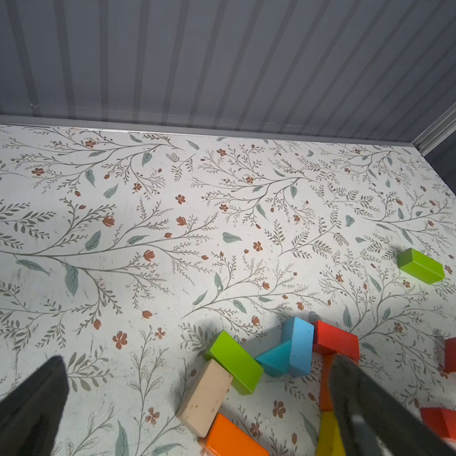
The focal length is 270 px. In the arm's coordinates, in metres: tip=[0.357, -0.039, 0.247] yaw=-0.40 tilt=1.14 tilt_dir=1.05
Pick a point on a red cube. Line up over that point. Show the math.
Red cube: pixel (333, 340)
Where the gripper would land: (141, 411)
Gap right in the image ≈ 0.229 m
Gap up in the image ≈ 0.071 m
Image right, in the arm's axes = (cos(yaw), sin(yaw)) = (cos(-0.40), sin(-0.40)) = (0.921, -0.389)
Image up, in the arm's axes = (-sin(yaw), cos(yaw)) = (0.389, 0.921)
Move = gap right * image right + gap up * image up = 0.229 * (0.921, -0.389) + 0.071 * (0.389, 0.921) = (0.239, -0.024) m
Target = tip + move = (0.357, -0.039) + (0.239, -0.024) = (0.596, -0.063) m
Length of the move = sqrt(0.239^2 + (-0.024)^2) = 0.240 m
Lined up to begin with (within 0.02 m)? 0.240 >= 0.02, so no
